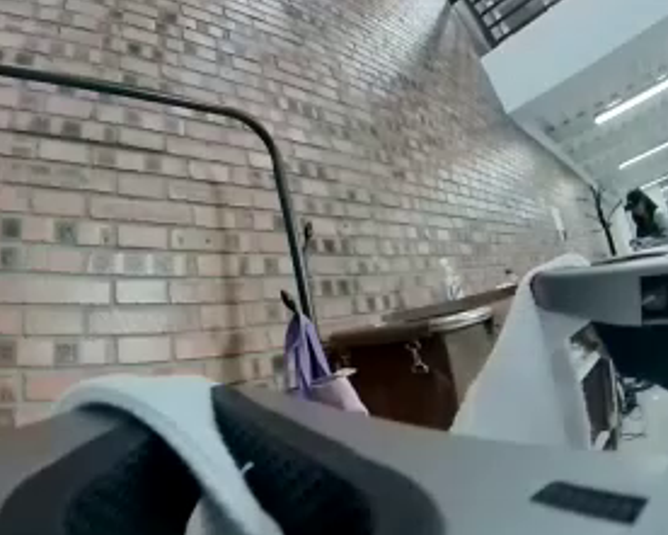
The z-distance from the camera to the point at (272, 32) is 1.19 meters.
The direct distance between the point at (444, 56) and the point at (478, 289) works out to 1.77 meters.
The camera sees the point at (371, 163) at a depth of 1.40 meters.
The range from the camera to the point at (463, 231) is 1.83 meters.
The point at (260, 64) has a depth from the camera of 1.09 meters.
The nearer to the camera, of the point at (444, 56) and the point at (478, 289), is the point at (478, 289).
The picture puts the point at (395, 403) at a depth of 0.81 meters.
